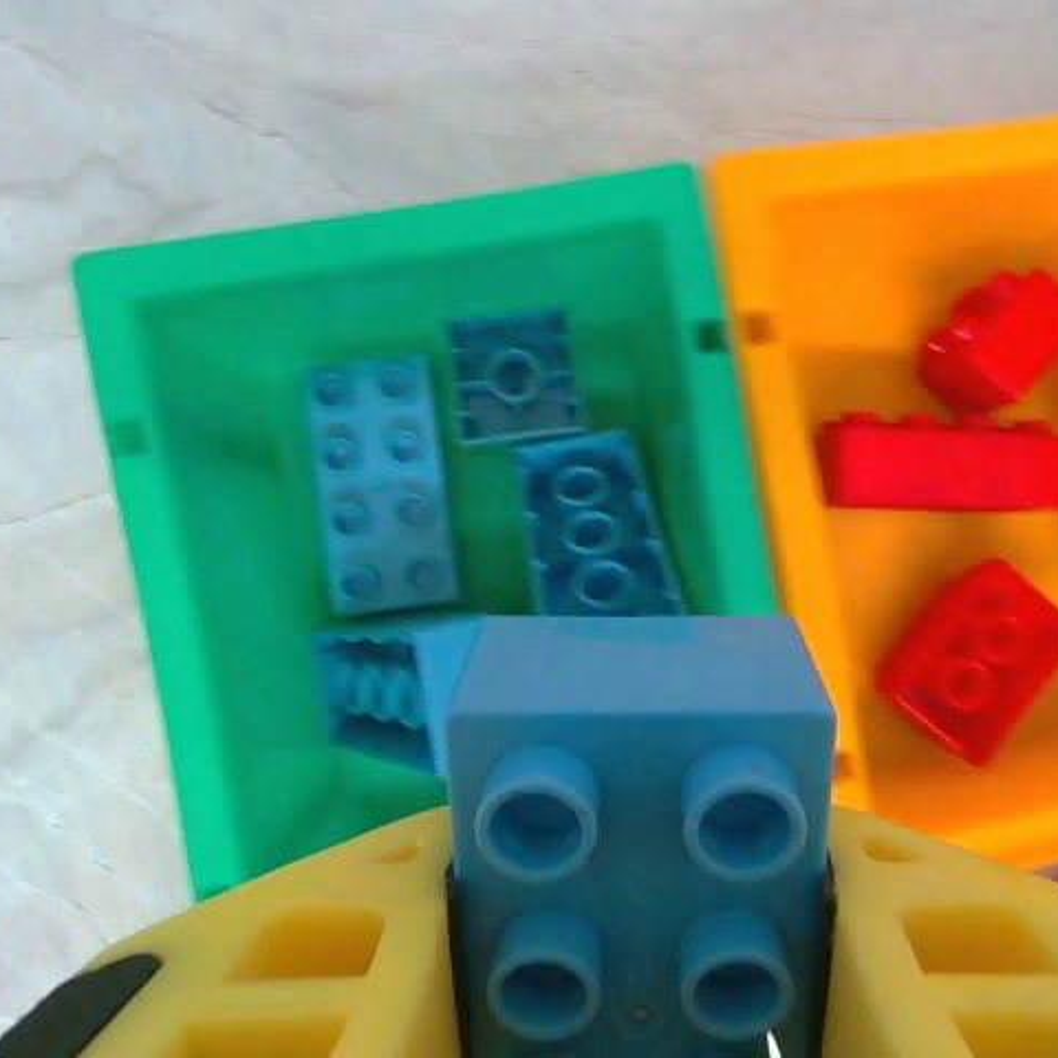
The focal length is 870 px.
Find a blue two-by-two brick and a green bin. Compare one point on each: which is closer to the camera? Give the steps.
Blue two-by-two brick: pixel (642, 750), depth: about 6.7 cm
Green bin: pixel (382, 221), depth: about 16.2 cm
Compare the depths: 6.7 < 16.2
Closer to the camera: blue two-by-two brick
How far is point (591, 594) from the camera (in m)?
0.213
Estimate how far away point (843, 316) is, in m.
0.247
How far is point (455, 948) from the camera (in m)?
0.070
